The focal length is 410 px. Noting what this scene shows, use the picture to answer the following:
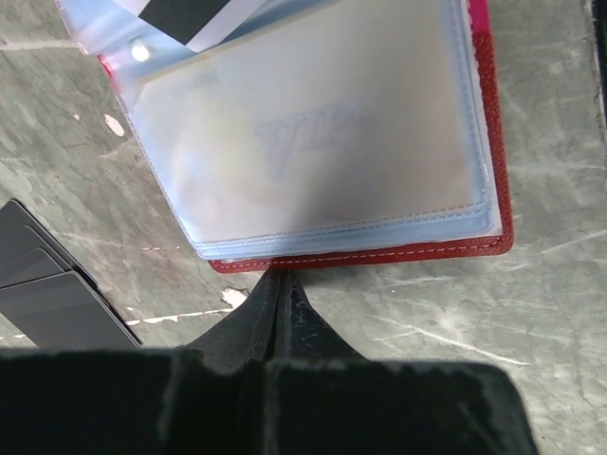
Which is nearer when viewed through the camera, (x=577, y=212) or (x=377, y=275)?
(x=577, y=212)

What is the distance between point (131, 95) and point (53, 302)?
149 millimetres

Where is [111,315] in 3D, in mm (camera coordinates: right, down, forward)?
(-95, 43, 201)

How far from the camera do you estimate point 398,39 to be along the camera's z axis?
0.086 metres

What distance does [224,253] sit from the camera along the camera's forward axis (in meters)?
0.138

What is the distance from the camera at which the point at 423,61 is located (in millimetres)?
87

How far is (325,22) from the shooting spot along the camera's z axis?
90 mm

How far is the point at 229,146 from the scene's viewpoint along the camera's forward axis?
0.113 meters

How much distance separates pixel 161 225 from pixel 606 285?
147mm

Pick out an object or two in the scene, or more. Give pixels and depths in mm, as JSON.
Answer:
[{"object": "red card holder", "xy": [431, 251], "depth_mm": 117}]

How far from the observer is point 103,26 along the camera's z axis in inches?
4.14

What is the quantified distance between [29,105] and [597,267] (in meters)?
0.190

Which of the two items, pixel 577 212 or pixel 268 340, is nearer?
pixel 268 340

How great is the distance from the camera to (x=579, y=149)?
9.7cm

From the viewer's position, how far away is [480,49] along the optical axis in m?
0.088

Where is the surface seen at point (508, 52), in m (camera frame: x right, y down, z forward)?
(0.046, -0.039, 0.091)

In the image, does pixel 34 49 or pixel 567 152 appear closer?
pixel 567 152
